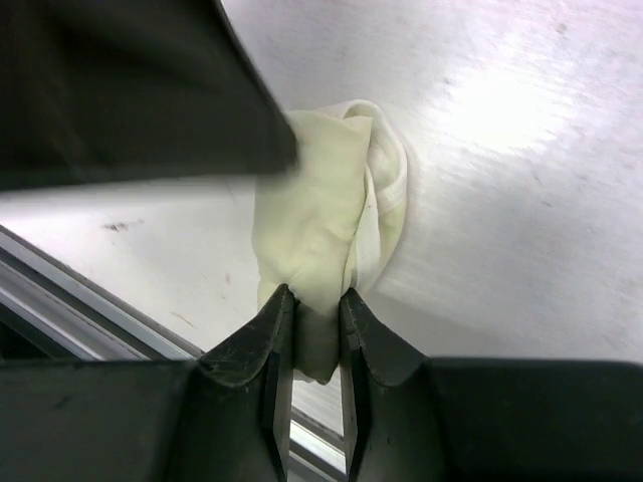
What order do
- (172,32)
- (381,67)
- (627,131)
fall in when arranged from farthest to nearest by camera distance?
(381,67) → (627,131) → (172,32)

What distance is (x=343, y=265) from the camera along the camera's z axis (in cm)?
13.3

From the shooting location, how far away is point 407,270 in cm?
15.2

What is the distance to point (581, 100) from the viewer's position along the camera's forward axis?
123mm

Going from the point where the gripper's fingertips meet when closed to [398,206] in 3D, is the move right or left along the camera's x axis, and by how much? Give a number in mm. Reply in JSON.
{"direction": "right", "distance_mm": 31}

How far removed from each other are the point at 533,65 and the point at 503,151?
0.028 meters

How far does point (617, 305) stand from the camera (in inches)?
5.00

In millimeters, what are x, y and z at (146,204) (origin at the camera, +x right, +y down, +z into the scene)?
(-87, -18, 197)

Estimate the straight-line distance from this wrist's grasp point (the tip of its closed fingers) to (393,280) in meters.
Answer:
0.032

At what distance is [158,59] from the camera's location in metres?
0.079

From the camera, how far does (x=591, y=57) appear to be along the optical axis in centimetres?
12.1

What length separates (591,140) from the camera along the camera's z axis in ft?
0.405

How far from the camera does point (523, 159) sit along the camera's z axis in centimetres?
13.1

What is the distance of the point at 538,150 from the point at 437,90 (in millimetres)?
39

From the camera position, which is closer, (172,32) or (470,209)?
(172,32)

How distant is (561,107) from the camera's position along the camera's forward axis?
125mm

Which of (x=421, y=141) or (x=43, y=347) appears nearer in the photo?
(x=421, y=141)

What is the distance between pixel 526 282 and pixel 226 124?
0.366 feet

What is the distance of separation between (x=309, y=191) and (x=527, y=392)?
105mm

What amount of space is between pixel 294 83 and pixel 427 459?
15.2 cm

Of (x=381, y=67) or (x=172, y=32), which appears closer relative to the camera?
(x=172, y=32)

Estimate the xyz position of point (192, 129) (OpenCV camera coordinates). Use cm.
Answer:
(-2.8, -2.4, 8.7)

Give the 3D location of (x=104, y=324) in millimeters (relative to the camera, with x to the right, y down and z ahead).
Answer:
(-124, 49, 228)

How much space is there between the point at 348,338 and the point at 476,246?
70mm

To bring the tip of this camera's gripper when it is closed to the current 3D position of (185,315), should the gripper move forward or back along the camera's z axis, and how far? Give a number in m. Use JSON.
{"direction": "forward", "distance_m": 0.048}

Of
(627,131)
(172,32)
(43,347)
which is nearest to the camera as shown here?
(172,32)

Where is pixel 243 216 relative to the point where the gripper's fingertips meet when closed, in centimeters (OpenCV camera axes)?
(-3.1, -2.9, 2.7)
